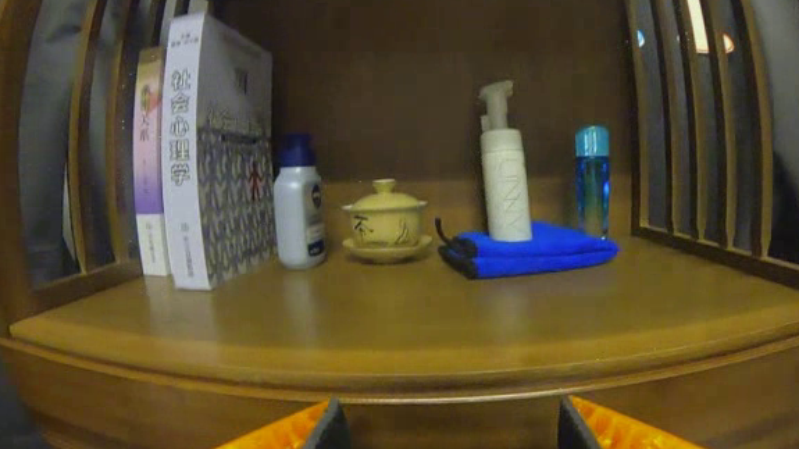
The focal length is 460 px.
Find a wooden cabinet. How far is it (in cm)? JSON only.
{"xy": [439, 111], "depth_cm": 55.8}
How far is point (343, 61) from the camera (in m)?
0.549
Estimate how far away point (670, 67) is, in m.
0.442
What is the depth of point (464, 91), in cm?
55.8
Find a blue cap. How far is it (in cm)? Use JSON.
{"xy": [298, 150], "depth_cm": 44.9}
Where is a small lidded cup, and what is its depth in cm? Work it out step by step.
Position in the image: (385, 224)
Endpoints: (349, 221), (425, 221)
Apparent size = 425 - 349 = 76 px
True size ≈ 7.5 cm
Depth = focal length * true size / apparent size = 460 * 7.5 / 76 = 45.4 cm
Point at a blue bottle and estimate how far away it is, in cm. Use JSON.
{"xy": [592, 177], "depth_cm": 49.4}
